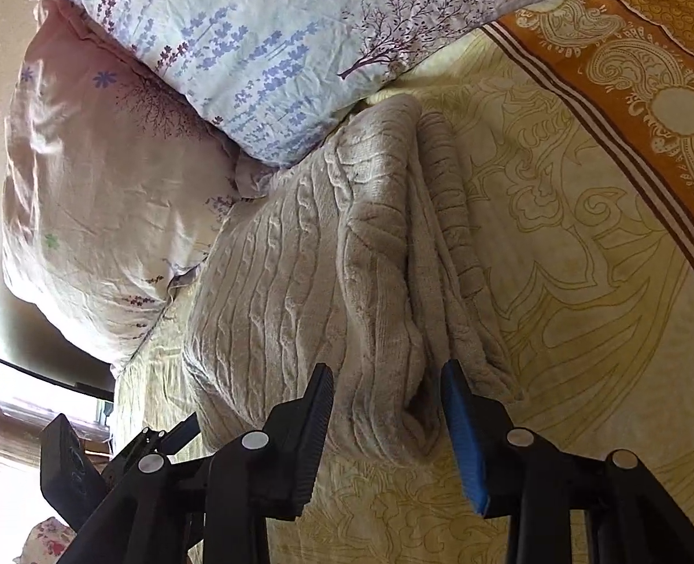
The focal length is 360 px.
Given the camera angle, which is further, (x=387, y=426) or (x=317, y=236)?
(x=317, y=236)

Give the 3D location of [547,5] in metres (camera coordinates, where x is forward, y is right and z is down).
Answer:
(0.169, 0.139, -0.204)

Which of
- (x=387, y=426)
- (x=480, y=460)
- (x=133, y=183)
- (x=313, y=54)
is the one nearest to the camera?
(x=480, y=460)

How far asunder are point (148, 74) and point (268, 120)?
16.1 centimetres

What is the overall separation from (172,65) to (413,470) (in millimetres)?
346

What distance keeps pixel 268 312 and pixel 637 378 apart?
0.171 m

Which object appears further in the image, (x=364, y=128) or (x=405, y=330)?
(x=364, y=128)

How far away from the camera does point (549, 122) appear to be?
0.159 metres

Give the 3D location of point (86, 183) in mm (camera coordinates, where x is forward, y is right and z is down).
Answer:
(284, -272, -99)

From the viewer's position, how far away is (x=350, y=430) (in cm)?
11.4

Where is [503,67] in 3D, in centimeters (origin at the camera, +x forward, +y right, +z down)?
(19.7, 10.4, -15.0)

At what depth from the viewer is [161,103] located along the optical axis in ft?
0.960

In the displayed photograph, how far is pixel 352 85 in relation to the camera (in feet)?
0.840

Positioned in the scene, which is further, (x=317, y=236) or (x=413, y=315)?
(x=317, y=236)

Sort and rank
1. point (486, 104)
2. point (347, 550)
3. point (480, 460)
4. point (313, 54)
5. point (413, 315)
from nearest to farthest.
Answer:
1. point (480, 460)
2. point (413, 315)
3. point (347, 550)
4. point (486, 104)
5. point (313, 54)

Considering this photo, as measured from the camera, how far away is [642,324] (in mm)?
103

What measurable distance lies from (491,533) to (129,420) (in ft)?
1.990

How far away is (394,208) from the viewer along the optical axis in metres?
0.148

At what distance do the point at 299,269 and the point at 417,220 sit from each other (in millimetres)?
65

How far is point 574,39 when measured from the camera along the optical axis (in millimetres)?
158

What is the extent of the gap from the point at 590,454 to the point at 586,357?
41 mm

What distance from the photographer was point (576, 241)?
0.135 meters

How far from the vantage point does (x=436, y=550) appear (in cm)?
12.8
